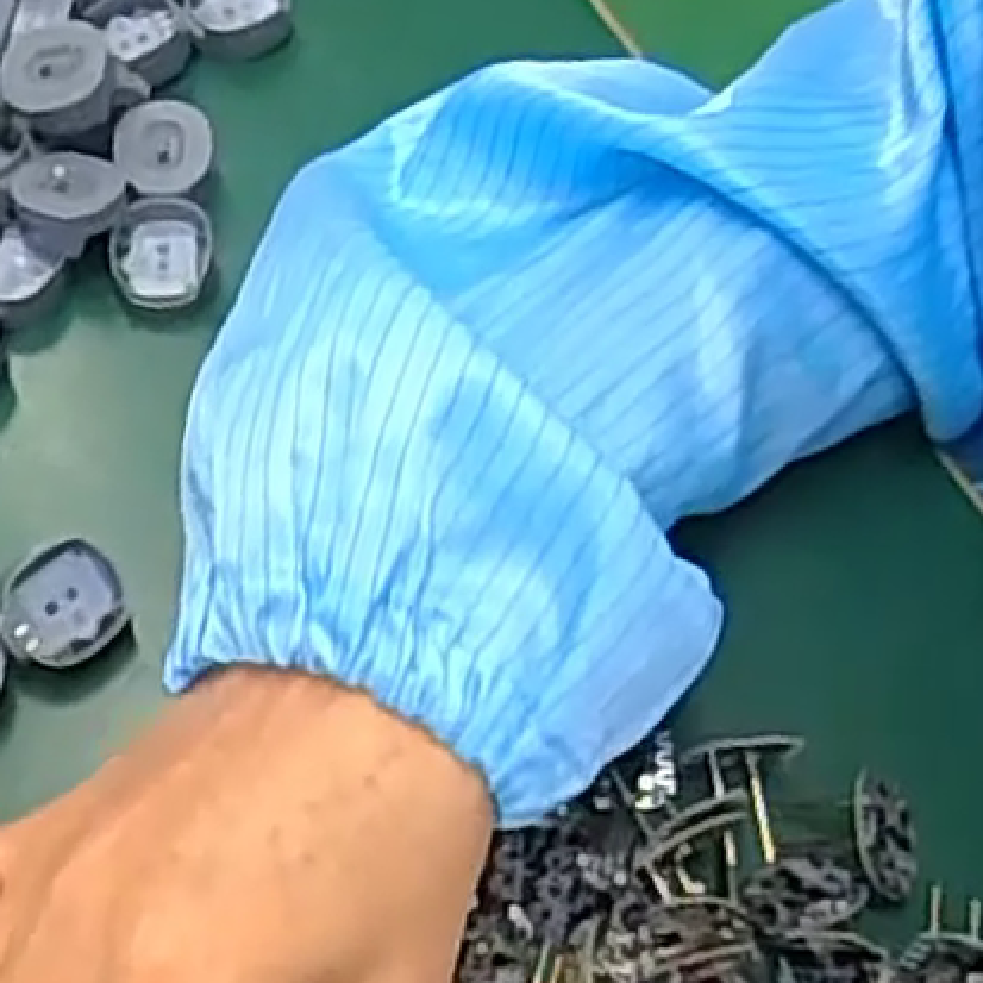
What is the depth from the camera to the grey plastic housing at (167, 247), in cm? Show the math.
Opposite edges: (160, 196), (160, 312)
Real span across the view: about 2.9 cm
Apparent span = 312 - 196 = 116 px
Focal length: about 1640 px
Distance from the camera = focal length * real span / apparent span = 1640 * 2.9 / 116 = 41.0 cm
